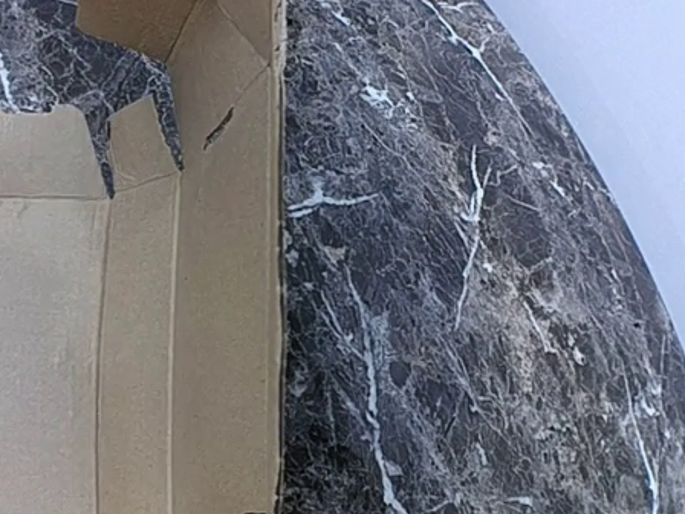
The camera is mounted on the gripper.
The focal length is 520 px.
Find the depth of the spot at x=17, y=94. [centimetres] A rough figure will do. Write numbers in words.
Twenty-eight centimetres
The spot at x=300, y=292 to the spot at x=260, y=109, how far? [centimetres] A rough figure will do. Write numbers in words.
Nineteen centimetres
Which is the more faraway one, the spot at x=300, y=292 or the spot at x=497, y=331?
The spot at x=497, y=331
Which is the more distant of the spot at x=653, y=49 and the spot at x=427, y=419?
The spot at x=653, y=49
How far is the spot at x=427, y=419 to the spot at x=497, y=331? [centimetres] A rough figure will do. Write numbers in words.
Nine centimetres
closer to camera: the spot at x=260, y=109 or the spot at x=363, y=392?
The spot at x=260, y=109
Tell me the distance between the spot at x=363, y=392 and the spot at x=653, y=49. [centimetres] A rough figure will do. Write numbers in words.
Forty-five centimetres
